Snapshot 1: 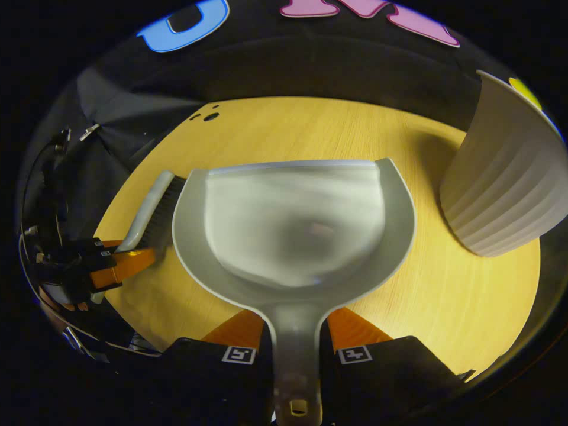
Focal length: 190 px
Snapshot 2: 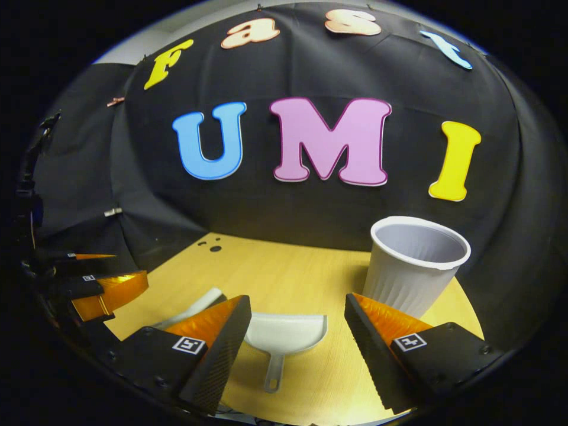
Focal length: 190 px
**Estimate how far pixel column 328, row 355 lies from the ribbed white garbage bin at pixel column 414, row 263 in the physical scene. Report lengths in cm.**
Roughly 23.6 centimetres in a straight line.

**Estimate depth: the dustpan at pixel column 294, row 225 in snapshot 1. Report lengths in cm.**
About 17.4 centimetres from the camera.

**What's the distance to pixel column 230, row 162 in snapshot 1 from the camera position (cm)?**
34.0 centimetres from the camera.

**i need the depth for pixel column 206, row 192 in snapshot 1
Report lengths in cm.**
The camera is 19.8 centimetres from pixel column 206, row 192 in snapshot 1.

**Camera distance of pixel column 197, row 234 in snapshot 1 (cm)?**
I'd estimate 16.9 centimetres.

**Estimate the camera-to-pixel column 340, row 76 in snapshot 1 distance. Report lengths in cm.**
34.1 centimetres, roughly.

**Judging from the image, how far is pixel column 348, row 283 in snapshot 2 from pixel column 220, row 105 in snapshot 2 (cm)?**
About 64.9 centimetres apart.

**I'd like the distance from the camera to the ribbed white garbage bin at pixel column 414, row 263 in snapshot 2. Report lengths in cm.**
I'd say 21.0 centimetres.

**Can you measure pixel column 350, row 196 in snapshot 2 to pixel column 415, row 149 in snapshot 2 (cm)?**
Roughly 22.8 centimetres.

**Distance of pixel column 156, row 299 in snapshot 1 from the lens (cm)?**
Its depth is about 21.1 centimetres.

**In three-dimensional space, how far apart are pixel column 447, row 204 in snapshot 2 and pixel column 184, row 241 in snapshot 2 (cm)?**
My estimate is 94.9 centimetres.

